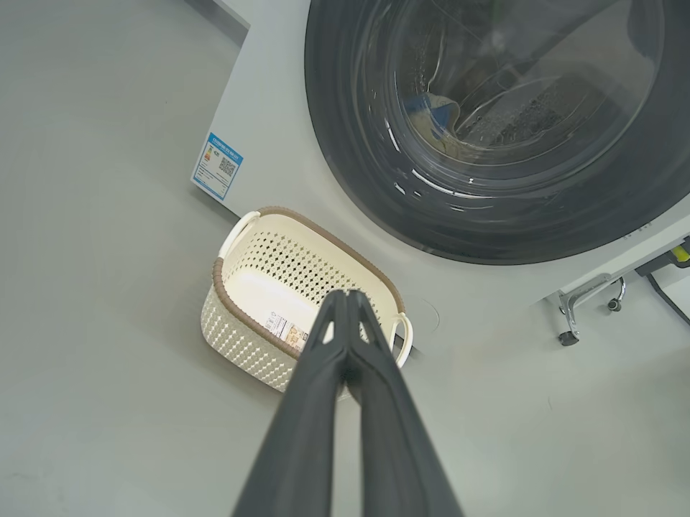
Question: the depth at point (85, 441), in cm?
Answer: Roughly 36.3 centimeters.

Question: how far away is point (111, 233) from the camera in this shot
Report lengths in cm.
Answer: About 51.5 centimeters.

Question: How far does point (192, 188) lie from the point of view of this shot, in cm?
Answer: 65.4 centimeters or so.

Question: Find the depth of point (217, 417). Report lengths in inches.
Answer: Looks like 17.8 inches.

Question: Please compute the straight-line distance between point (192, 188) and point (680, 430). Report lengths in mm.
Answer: It comes to 2029 millimeters.

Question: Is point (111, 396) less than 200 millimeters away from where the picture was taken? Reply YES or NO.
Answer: NO.

